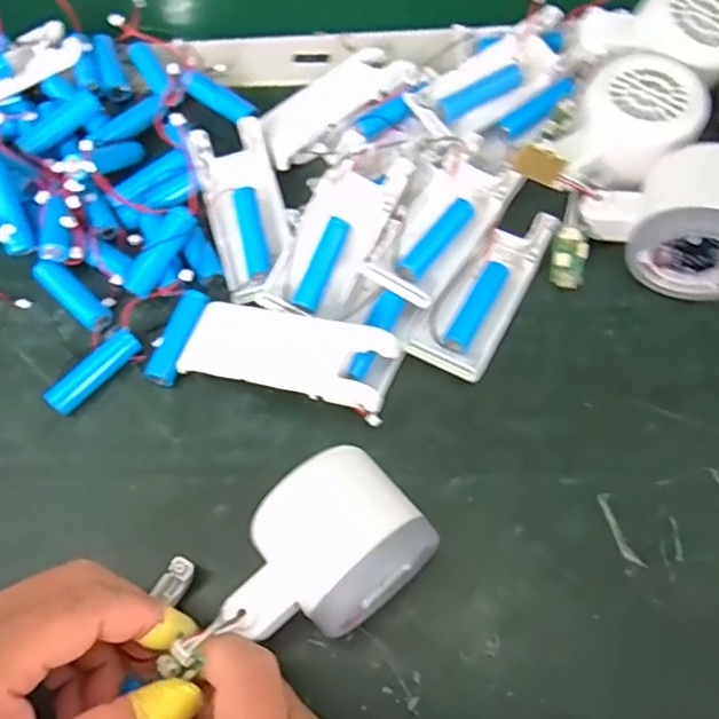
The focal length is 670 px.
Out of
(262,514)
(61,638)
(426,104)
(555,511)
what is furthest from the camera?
(426,104)

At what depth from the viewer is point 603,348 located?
0.336 metres

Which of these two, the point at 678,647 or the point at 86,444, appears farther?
the point at 86,444

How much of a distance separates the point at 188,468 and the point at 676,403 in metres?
0.235

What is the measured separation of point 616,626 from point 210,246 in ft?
0.866

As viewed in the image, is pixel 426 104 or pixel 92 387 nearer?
pixel 92 387

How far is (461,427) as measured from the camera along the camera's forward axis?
1.057ft

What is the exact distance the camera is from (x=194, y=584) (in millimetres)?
299

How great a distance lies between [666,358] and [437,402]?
115 millimetres

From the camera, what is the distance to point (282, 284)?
343 millimetres

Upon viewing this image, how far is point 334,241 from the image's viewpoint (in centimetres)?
34.3

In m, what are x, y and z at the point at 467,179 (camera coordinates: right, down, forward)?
(0.058, -0.097, 0.360)

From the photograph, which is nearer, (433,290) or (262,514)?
(262,514)

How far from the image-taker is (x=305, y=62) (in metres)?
0.425

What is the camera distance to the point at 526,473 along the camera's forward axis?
31.0cm

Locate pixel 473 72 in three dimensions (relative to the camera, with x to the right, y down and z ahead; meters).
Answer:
(0.065, -0.164, 0.382)

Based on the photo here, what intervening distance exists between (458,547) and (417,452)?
4.7cm

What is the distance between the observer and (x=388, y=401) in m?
0.328

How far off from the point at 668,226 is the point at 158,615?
10.89 inches

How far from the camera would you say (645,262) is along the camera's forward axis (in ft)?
1.088

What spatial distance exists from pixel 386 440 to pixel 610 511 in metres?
0.106

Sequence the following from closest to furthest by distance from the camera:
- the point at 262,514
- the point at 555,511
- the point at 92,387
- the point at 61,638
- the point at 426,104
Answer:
the point at 61,638 → the point at 262,514 → the point at 555,511 → the point at 92,387 → the point at 426,104

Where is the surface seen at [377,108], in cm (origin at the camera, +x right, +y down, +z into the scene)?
(1.0, -14.6, 38.8)
